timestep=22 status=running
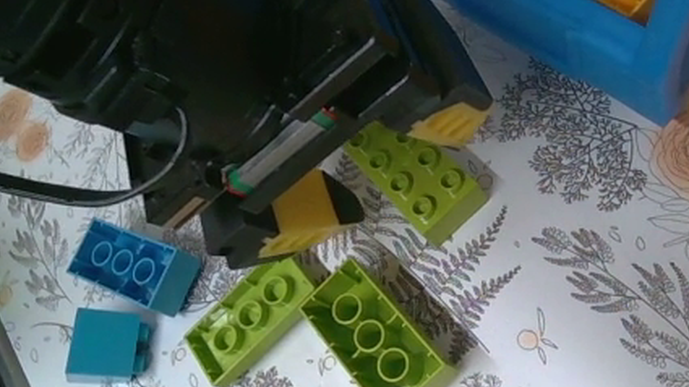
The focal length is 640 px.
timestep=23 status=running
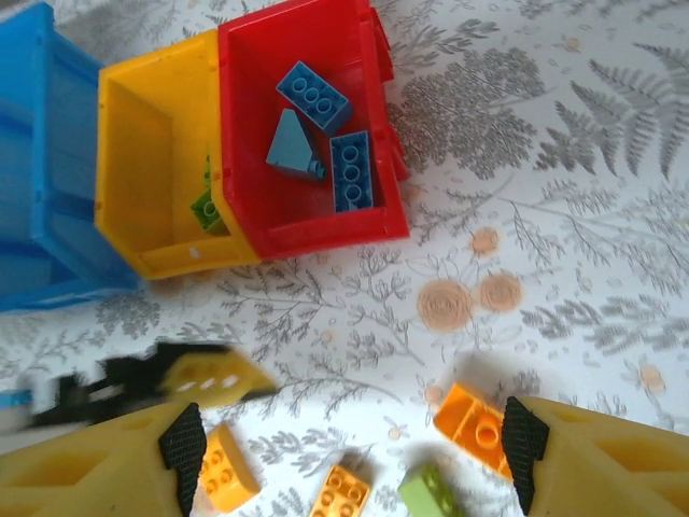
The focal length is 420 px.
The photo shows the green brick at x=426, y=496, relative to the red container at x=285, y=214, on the right.
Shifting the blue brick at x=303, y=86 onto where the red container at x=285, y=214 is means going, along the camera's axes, 1.5 centimeters left, 10.9 centimeters down and 0.5 centimeters forward.
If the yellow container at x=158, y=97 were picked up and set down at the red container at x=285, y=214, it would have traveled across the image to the right.
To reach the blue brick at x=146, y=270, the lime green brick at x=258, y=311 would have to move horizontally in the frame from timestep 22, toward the left.
